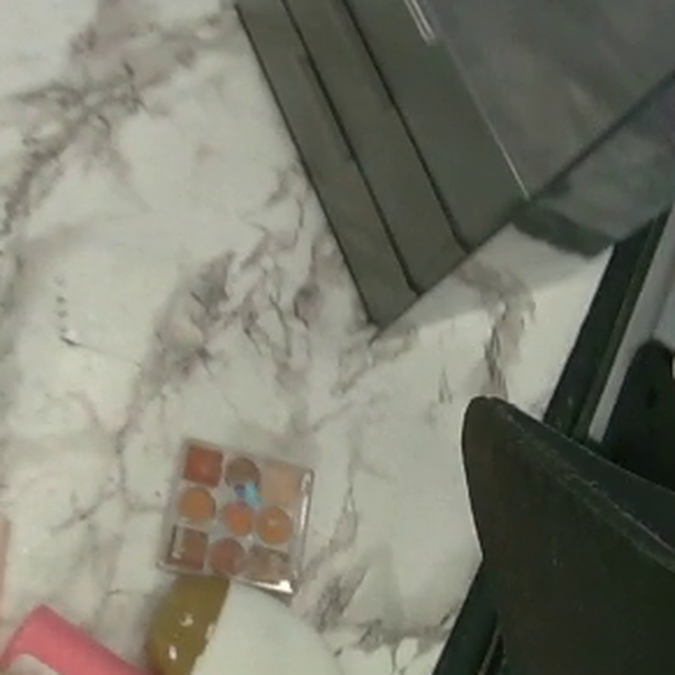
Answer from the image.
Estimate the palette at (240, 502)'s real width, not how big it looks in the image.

Around 7.0 cm, I'd say.

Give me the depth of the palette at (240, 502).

Depth: 45.8 cm.

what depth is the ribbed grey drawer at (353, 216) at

That's 51.9 cm.

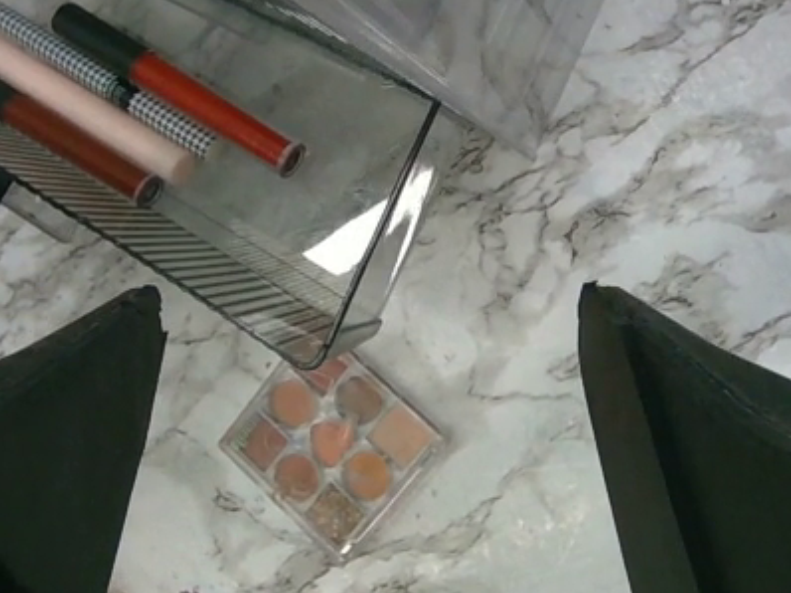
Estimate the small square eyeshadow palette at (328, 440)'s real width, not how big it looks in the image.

Around 6.9 cm, I'd say.

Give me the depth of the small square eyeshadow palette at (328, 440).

Depth: 30.9 cm.

